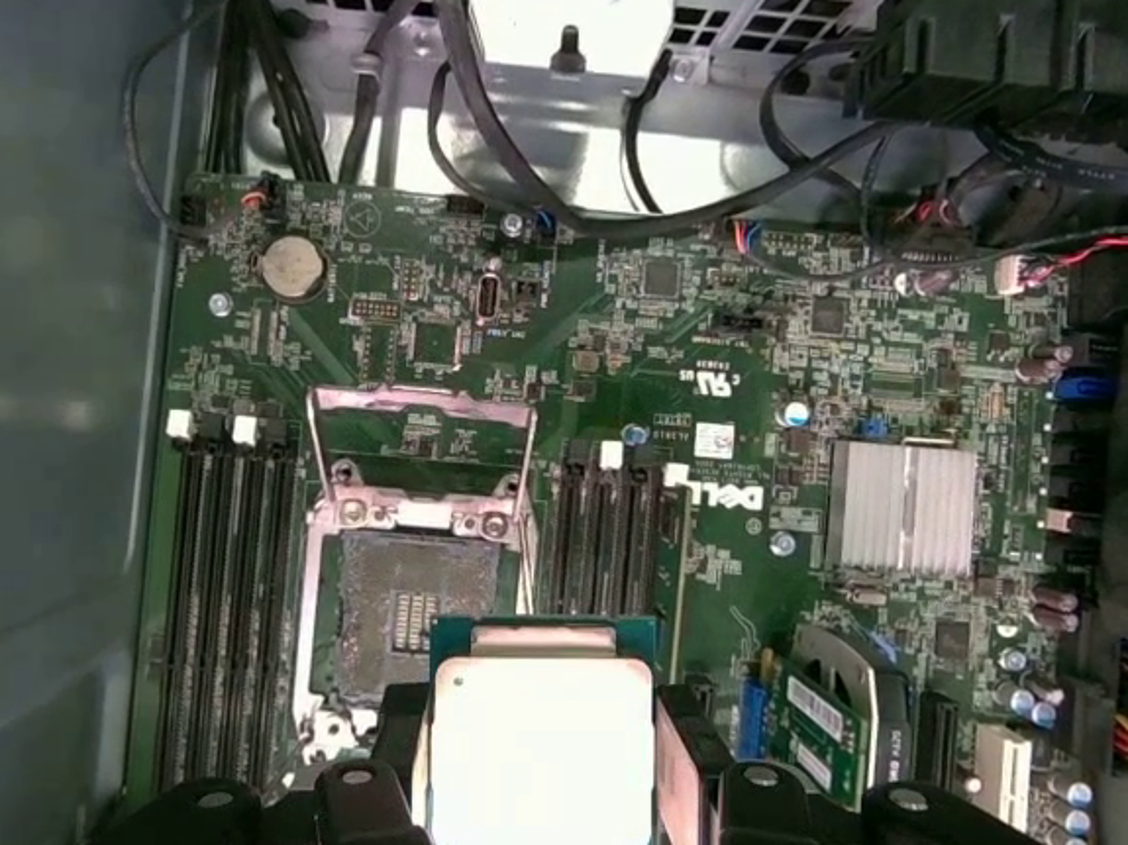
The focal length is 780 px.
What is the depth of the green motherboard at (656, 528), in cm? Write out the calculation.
Actual size ≈ 29.9 cm
Edge pixels: (154, 487), (1040, 560)
Apparent size = √((1040 - 154)² + (560 - 487)²) = 889 px
Distance from the camera = focal length × actual size / apparent size = 780 × 29.9 / 889 = 26.2 cm
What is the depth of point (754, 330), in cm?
25.7
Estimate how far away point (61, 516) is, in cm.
20.7
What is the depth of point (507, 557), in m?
0.26
